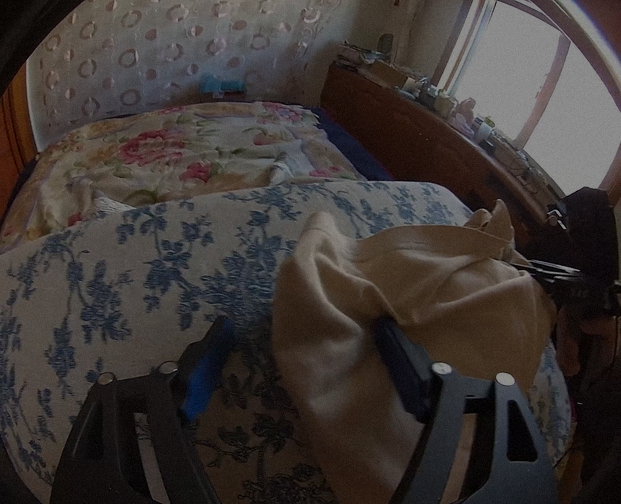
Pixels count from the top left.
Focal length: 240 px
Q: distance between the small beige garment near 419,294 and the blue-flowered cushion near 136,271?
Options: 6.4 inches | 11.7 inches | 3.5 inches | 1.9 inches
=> 6.4 inches
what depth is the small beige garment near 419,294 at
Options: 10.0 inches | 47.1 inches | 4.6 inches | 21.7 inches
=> 4.6 inches
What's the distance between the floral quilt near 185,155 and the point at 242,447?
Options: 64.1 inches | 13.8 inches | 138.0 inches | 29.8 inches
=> 29.8 inches
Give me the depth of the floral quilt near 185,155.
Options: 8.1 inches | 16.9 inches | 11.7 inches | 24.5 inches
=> 24.5 inches
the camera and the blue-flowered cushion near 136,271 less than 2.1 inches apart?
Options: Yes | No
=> No
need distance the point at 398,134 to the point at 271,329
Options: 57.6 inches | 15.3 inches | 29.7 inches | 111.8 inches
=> 57.6 inches
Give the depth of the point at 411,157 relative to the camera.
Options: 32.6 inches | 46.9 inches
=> 46.9 inches
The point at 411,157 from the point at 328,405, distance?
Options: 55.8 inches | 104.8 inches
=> 55.8 inches
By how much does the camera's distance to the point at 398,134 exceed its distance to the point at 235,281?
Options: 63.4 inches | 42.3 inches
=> 42.3 inches
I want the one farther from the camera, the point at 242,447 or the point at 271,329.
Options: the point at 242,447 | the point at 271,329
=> the point at 271,329
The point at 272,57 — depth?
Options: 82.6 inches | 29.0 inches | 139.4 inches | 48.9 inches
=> 48.9 inches
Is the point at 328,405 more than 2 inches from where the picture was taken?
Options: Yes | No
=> Yes
